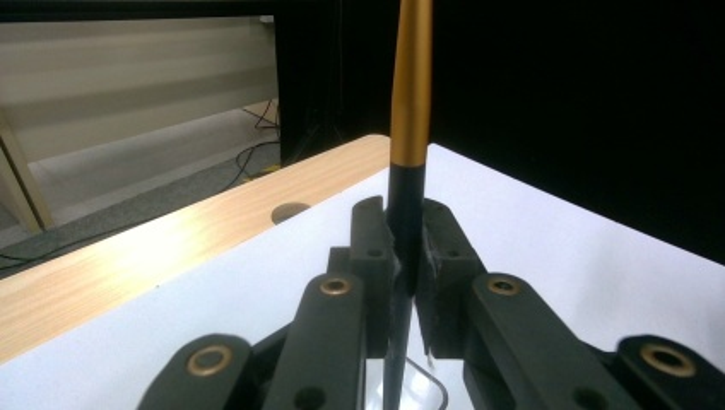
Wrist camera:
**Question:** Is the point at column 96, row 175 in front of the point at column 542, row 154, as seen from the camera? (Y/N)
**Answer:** N

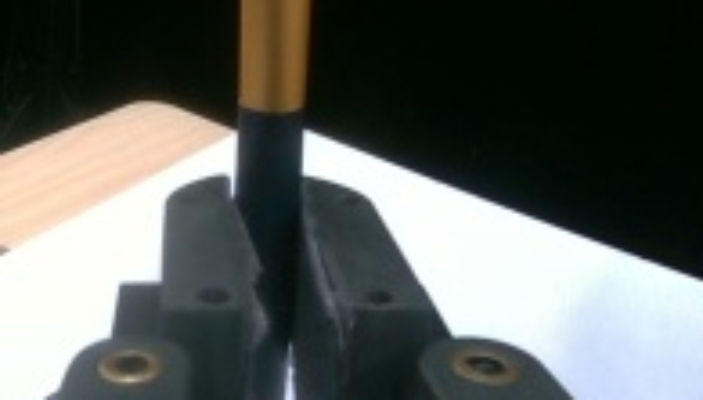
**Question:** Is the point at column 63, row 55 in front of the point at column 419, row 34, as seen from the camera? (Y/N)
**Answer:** N

